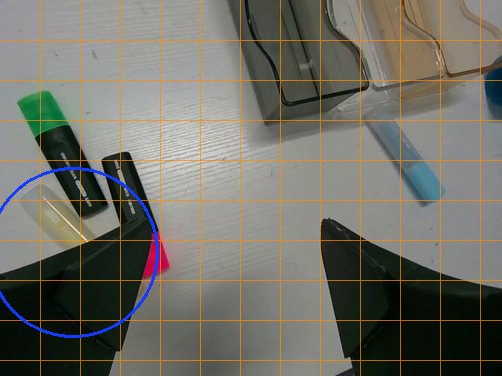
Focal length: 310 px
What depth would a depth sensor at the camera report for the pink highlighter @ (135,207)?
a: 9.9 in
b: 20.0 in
a
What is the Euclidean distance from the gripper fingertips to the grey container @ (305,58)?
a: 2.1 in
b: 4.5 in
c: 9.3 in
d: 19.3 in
c
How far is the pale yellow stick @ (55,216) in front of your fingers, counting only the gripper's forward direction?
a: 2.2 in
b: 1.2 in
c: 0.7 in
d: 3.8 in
a
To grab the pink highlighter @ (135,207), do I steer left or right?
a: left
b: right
a
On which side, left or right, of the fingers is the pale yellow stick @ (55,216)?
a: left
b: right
a
